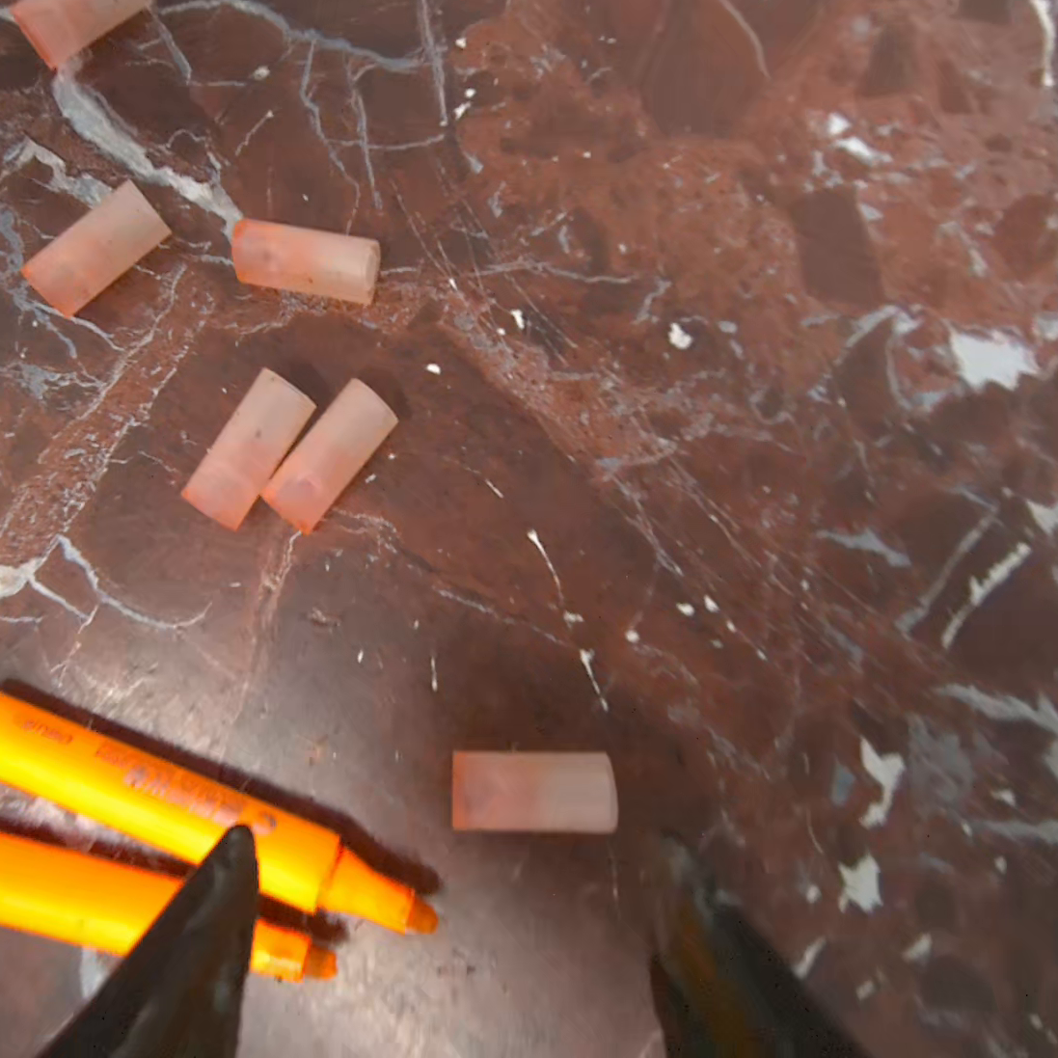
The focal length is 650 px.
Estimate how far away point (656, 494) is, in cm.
16.5
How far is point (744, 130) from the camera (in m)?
0.180
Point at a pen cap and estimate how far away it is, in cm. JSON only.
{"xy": [238, 465], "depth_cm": 15.7}
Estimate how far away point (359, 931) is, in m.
0.151
